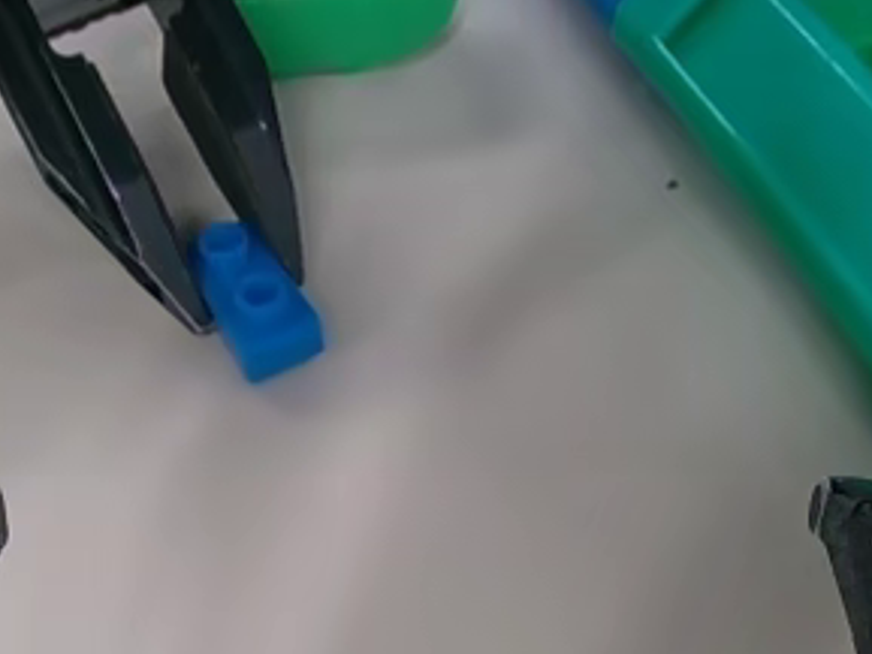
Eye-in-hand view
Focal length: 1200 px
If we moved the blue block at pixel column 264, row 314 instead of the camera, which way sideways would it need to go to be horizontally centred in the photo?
Right.

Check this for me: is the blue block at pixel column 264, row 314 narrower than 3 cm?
Yes.

